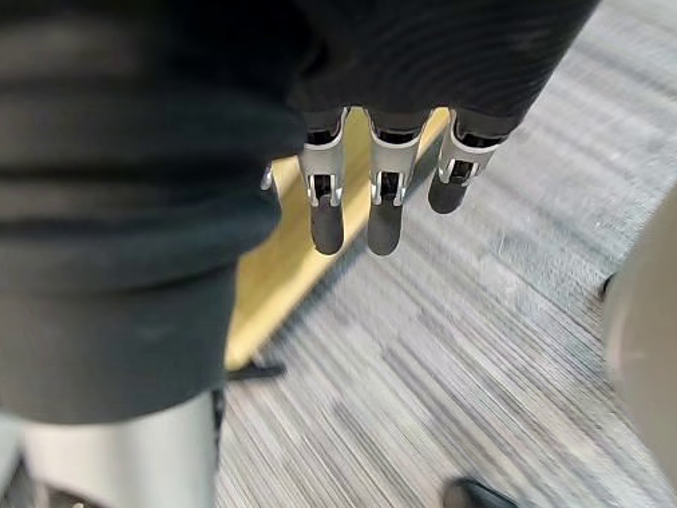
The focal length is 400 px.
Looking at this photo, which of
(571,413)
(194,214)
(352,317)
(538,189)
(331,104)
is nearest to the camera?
(194,214)

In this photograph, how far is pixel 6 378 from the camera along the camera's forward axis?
50 mm

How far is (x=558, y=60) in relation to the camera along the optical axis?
7.7cm

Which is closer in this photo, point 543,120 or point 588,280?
point 588,280

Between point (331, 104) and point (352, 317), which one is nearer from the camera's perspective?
point (331, 104)

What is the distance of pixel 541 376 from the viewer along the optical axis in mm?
516

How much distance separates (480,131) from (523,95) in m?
0.033

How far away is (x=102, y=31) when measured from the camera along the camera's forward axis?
39 millimetres

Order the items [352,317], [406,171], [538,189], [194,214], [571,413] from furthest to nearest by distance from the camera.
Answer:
[352,317] > [538,189] > [571,413] > [406,171] > [194,214]

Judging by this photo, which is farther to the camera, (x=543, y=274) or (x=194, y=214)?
(x=543, y=274)

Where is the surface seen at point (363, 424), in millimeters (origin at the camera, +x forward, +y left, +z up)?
(615, -38, -262)

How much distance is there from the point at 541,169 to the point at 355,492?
1.793 feet

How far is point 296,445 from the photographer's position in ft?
2.166

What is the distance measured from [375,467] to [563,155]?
20.60 inches

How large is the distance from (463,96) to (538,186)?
54.9 cm

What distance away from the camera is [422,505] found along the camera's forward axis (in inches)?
21.79

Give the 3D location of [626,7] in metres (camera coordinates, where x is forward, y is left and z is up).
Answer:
(0.556, -0.400, 0.343)

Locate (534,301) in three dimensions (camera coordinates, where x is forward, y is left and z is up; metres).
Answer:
(0.537, -0.265, -0.064)

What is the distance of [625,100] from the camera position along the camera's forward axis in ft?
1.746

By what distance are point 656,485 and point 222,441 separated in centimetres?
64.5

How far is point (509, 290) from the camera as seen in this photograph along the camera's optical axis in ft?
1.818

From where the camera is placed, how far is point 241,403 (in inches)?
28.67
